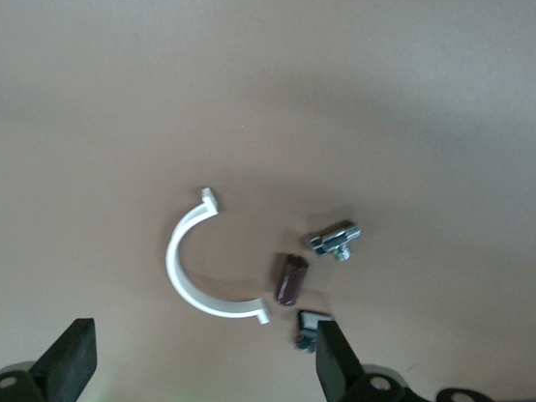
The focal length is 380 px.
range to the white curved bracket from gripper tips	34 centimetres.
